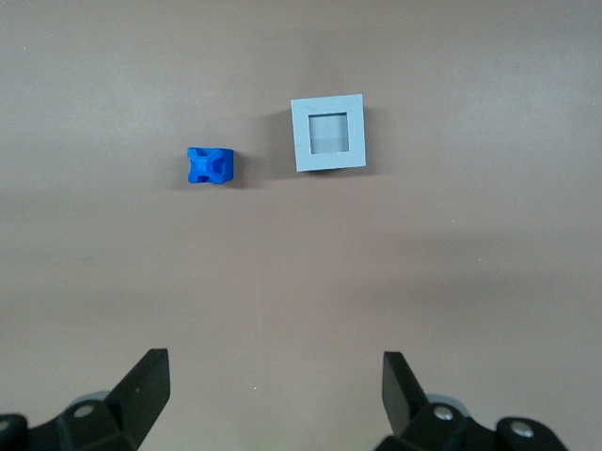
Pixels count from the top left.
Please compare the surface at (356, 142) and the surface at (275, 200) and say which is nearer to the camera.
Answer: surface at (356, 142)
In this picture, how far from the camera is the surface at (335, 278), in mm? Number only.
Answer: 581
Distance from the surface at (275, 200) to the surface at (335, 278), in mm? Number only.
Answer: 157
